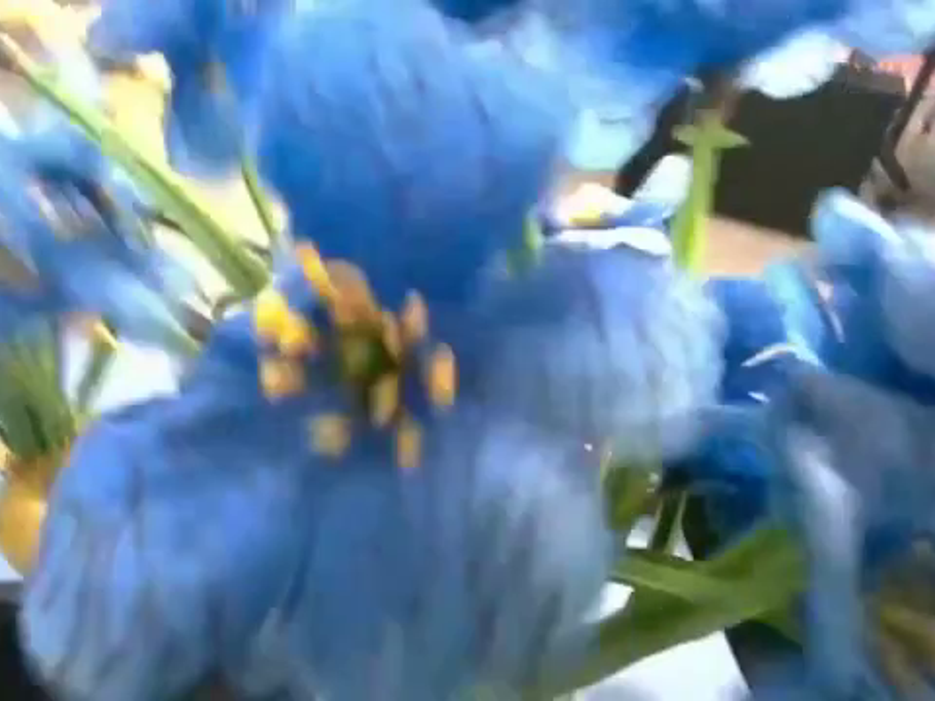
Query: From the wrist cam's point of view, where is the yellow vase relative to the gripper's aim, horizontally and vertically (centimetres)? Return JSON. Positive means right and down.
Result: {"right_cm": -18.8, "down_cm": 8.1}
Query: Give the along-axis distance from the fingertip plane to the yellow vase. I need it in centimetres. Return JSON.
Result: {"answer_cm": 12.1}
